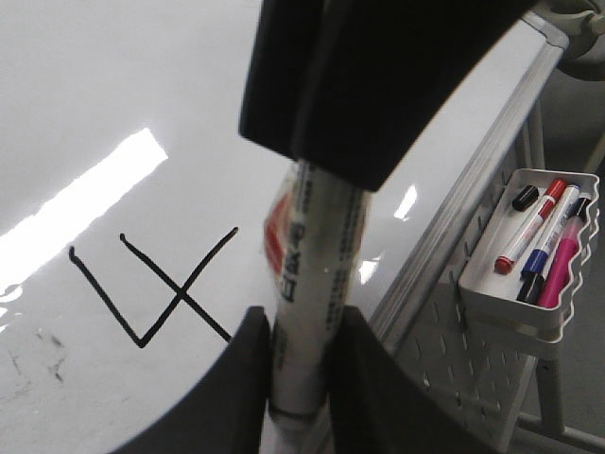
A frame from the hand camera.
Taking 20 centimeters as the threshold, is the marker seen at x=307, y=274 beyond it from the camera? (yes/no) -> no
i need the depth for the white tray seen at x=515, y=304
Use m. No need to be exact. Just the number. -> 0.42
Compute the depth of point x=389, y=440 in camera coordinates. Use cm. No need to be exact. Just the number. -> 6
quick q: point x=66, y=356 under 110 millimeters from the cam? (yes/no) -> no
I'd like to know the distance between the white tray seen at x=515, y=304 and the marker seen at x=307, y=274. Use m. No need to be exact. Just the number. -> 0.38
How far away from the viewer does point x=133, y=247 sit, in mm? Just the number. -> 224
